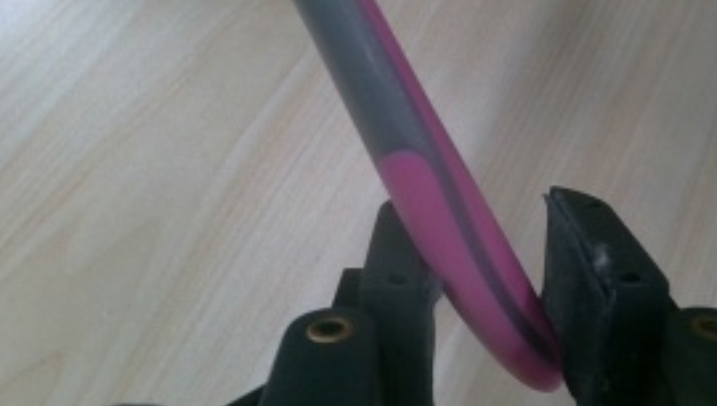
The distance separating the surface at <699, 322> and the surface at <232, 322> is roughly 12.1 centimetres.
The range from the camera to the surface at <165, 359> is 16.0 centimetres.
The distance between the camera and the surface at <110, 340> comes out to 16.5 centimetres.
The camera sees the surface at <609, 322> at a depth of 7.2 centimetres.
